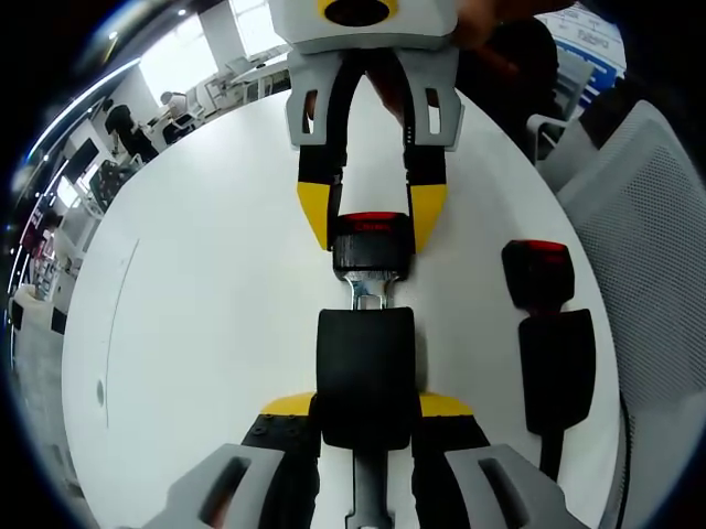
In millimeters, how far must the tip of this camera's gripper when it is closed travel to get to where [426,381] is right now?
34

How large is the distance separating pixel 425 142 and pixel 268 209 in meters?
0.15

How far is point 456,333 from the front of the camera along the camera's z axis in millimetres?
133

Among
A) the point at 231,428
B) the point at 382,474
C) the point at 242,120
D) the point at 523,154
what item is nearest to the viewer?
the point at 382,474

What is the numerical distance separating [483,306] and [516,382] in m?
0.06

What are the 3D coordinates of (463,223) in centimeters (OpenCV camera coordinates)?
(7.9, -4.5, 16.8)

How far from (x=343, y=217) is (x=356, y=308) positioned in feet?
0.19

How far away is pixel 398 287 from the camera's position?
0.15m

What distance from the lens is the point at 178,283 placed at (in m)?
0.18

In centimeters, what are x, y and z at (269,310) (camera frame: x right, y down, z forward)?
(-6.6, 2.1, 15.4)

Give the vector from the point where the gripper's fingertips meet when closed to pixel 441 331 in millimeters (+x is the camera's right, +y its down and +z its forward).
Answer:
(44, -27, 19)

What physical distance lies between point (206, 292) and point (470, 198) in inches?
9.47

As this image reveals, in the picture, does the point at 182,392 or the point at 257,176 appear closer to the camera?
the point at 182,392

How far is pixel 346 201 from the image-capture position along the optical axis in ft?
0.62

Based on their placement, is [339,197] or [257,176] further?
[257,176]

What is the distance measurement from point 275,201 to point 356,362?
172 millimetres

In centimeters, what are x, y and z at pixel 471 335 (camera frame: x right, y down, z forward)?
(6.7, 3.4, 13.1)

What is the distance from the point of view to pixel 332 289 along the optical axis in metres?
0.16

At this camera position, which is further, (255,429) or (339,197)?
(339,197)

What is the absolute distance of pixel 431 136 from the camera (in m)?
0.10

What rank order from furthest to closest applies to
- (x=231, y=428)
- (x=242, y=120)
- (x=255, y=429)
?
(x=242, y=120), (x=231, y=428), (x=255, y=429)

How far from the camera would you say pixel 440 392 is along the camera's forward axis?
0.390 feet

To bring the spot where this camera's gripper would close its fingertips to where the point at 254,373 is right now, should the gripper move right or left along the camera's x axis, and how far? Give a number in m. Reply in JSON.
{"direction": "left", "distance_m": 0.076}

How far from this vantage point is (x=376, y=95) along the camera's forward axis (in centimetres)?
30.7

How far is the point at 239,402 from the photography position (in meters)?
0.13

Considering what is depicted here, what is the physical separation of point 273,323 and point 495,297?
15.2 centimetres

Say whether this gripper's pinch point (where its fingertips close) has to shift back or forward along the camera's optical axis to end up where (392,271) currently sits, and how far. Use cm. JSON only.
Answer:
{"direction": "forward", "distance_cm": 2.3}
